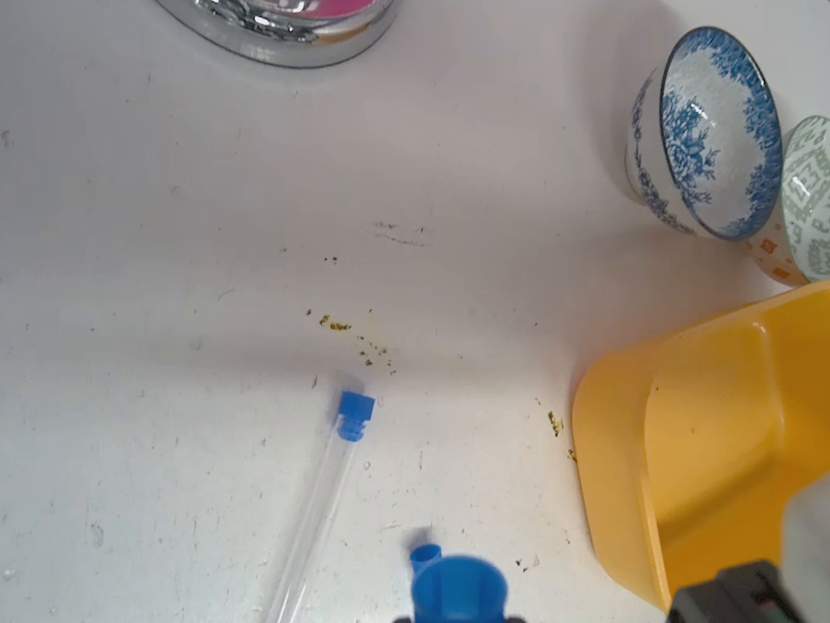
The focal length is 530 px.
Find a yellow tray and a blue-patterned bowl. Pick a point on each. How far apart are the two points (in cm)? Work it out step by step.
Yellow tray: at (714, 415), depth ~ 40.6 cm
Blue-patterned bowl: at (703, 131), depth ~ 38.1 cm
Gap across the image ~ 19.7 cm
Depth gap = 40.6 - 38.1 = 2.5 cm
Distance = sqrt(gap across the image**2 + depth gap**2) = sqrt(19.7**2 + 2.5**2) = 19.9 cm
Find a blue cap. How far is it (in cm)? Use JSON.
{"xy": [462, 586], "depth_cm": 8.9}
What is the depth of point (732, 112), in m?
0.368
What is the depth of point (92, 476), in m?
0.211
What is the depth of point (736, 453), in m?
0.413
